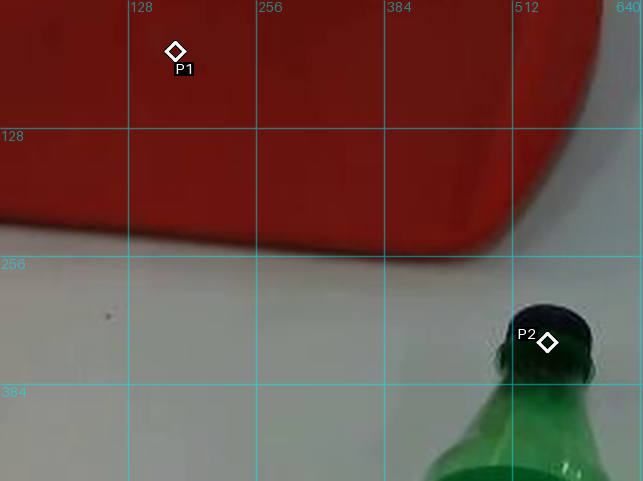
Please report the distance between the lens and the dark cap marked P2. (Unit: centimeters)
Approximately 48.3 cm.
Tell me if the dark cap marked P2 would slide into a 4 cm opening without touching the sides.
Yes
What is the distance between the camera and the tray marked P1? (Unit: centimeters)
Roughly 65.2 cm.
